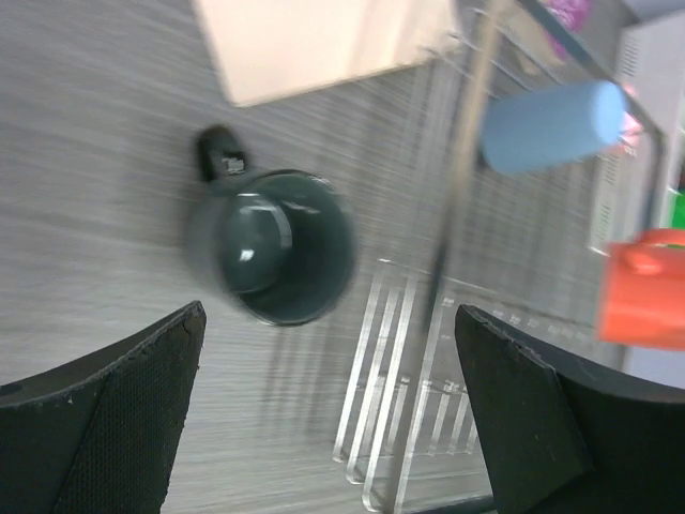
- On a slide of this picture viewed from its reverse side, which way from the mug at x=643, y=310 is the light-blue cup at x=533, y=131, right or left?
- Right
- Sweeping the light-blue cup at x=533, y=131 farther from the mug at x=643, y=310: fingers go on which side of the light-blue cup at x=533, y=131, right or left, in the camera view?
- Right
